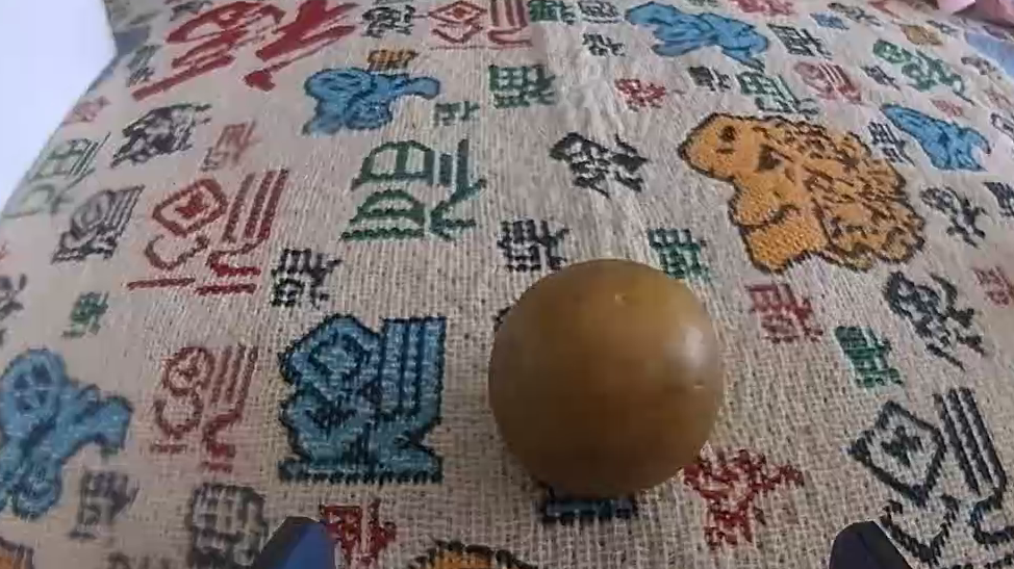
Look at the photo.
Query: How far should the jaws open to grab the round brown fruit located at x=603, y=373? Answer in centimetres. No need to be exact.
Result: 5 cm.
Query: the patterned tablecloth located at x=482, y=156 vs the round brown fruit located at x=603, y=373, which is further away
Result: The patterned tablecloth.
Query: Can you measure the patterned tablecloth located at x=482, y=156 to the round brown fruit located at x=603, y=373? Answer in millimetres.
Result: 131 mm.
